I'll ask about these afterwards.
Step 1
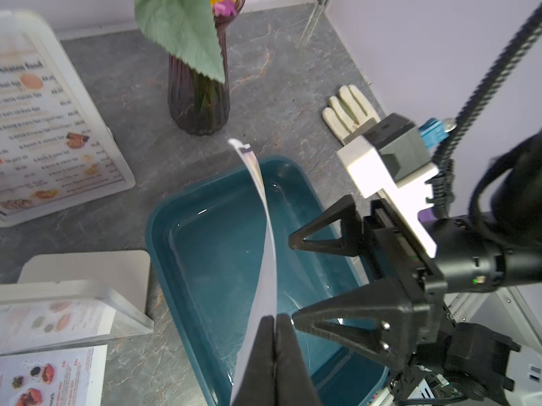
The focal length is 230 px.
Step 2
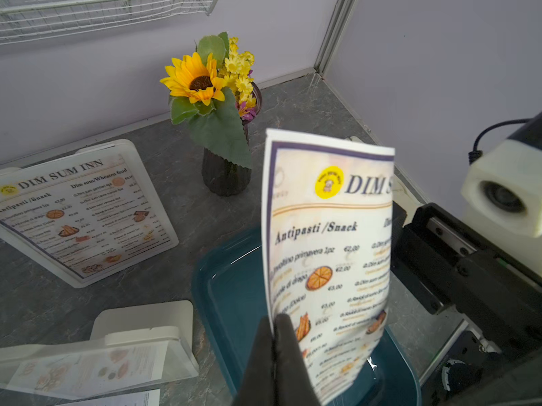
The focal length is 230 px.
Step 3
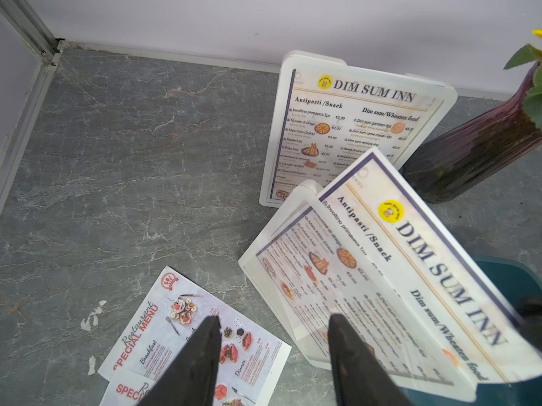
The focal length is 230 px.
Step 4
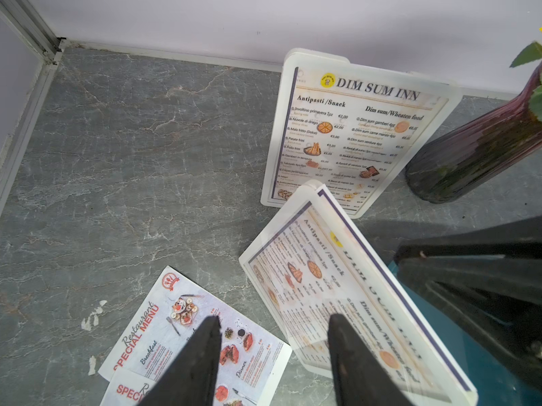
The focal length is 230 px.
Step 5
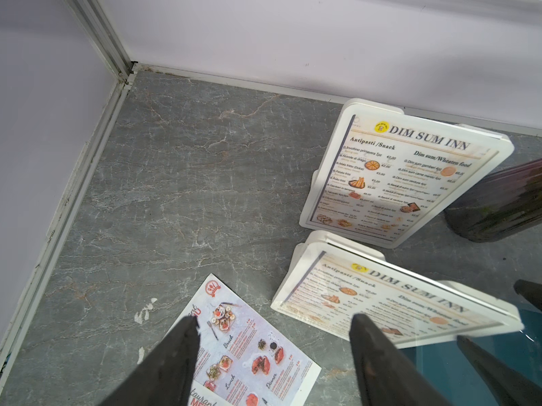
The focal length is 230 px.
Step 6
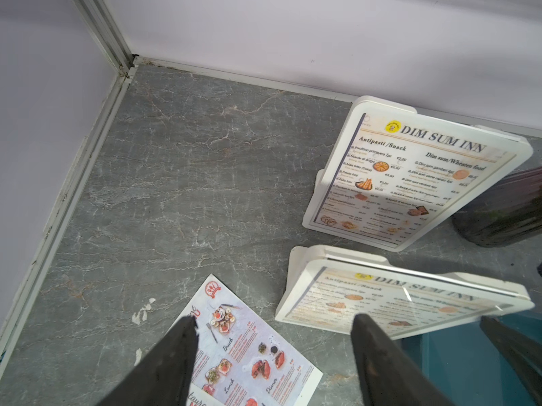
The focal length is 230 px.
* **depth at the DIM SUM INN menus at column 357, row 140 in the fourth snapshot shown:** 0.258 meters
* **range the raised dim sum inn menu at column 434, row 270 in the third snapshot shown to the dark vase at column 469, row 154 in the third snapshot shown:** 0.285 meters
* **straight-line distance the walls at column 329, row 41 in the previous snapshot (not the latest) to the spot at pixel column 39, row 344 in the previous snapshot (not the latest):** 0.645 meters
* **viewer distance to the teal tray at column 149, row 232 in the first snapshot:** 0.288 meters
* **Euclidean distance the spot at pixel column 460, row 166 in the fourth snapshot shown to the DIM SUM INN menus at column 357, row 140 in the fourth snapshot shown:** 0.201 meters
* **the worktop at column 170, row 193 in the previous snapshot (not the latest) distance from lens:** 0.402 meters
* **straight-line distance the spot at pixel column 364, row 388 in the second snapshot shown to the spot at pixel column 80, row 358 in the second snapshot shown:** 0.419 meters
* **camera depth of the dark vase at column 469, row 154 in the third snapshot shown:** 0.323 meters
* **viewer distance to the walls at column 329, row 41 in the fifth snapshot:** 0.421 meters
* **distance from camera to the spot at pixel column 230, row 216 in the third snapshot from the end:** 0.363 meters
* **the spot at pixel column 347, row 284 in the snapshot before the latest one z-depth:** 0.207 meters
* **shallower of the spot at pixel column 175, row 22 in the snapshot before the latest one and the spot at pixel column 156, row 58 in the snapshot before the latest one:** the spot at pixel column 175, row 22 in the snapshot before the latest one
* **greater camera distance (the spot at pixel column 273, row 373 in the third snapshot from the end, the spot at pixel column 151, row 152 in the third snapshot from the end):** the spot at pixel column 151, row 152 in the third snapshot from the end
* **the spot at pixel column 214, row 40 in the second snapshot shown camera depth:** 0.274 meters
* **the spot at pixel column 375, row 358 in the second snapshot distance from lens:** 0.408 meters
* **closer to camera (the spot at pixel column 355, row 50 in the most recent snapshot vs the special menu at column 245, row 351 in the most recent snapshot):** the special menu at column 245, row 351 in the most recent snapshot
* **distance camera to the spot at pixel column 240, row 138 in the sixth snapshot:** 0.433 meters
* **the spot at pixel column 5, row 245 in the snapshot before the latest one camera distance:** 0.343 meters
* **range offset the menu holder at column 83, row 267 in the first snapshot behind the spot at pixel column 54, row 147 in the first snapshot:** 0.060 meters
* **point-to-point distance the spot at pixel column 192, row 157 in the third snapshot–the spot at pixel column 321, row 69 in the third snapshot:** 0.258 meters
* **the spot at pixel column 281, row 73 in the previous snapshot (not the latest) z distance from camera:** 0.486 meters
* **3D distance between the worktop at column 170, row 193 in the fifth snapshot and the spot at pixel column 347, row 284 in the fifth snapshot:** 0.325 meters
